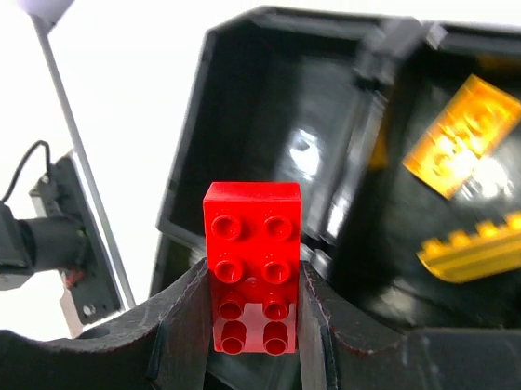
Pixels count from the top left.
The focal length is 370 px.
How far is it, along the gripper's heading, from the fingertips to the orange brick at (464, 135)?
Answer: about 10.1 centimetres
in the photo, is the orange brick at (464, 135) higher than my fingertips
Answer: yes
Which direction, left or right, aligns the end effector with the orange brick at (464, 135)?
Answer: right
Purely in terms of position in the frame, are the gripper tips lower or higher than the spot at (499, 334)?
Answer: higher
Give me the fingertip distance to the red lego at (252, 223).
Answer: about 3.1 centimetres
